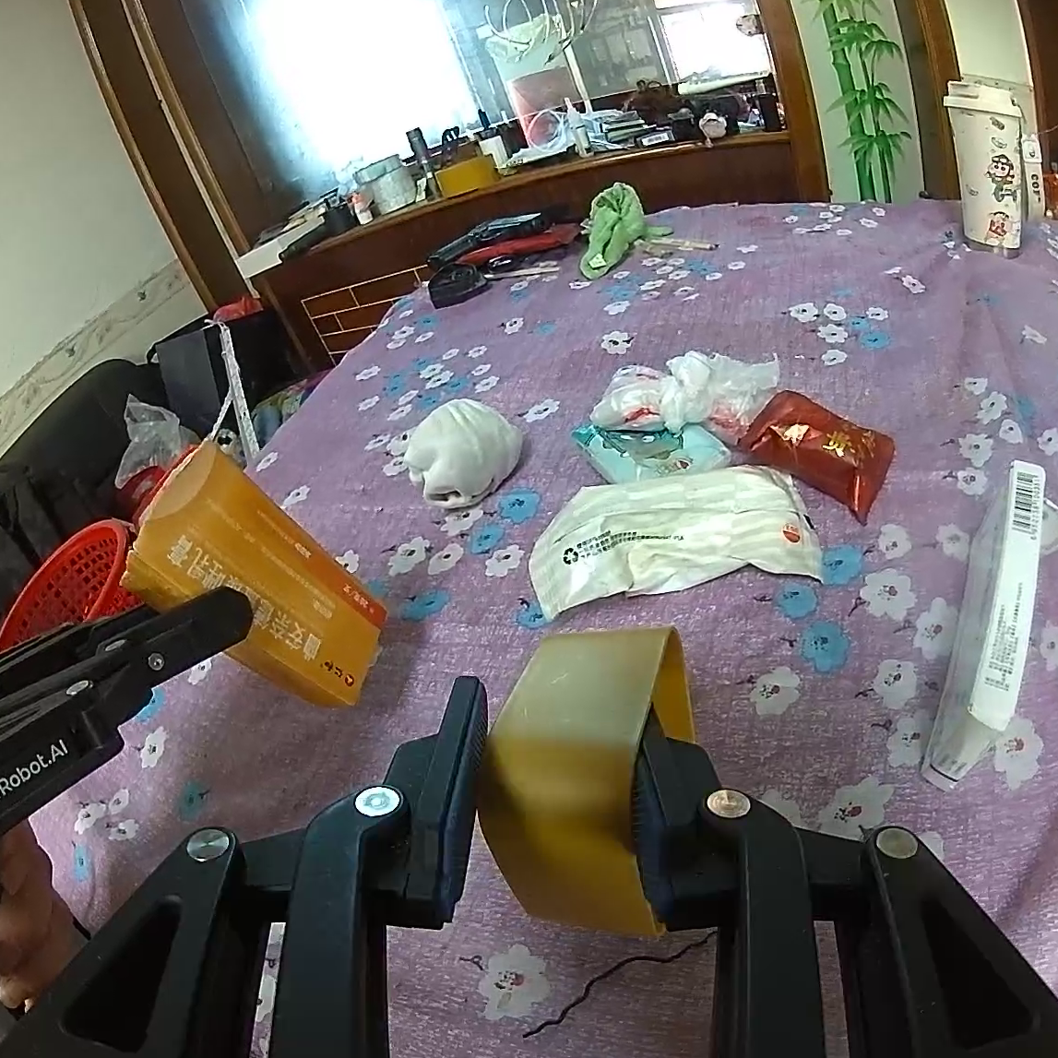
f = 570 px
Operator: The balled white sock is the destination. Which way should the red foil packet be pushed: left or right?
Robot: left
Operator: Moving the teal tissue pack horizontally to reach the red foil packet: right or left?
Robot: right
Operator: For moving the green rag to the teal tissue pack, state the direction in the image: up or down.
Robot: down
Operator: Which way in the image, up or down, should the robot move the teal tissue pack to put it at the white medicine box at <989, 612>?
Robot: down
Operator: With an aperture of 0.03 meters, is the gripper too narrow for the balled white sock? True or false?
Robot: true
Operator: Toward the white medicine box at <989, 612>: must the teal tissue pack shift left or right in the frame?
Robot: right
